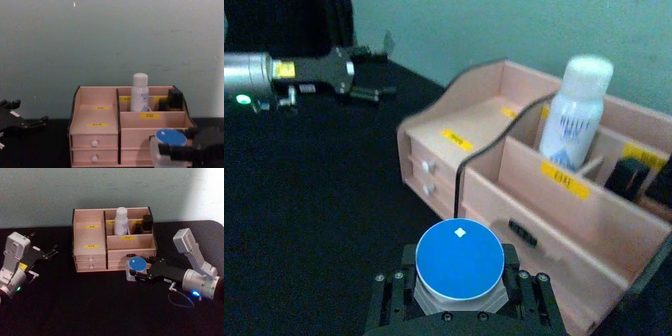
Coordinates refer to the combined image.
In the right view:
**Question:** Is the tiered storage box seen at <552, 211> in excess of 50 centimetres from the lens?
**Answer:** no

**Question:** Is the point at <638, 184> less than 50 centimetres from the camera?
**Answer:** yes

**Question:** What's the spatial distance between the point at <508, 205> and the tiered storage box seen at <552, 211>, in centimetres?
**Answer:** 7 centimetres

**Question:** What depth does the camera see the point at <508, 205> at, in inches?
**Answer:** 10 inches

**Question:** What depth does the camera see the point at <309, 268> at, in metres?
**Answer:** 0.29 metres

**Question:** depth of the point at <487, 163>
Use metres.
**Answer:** 0.30 metres

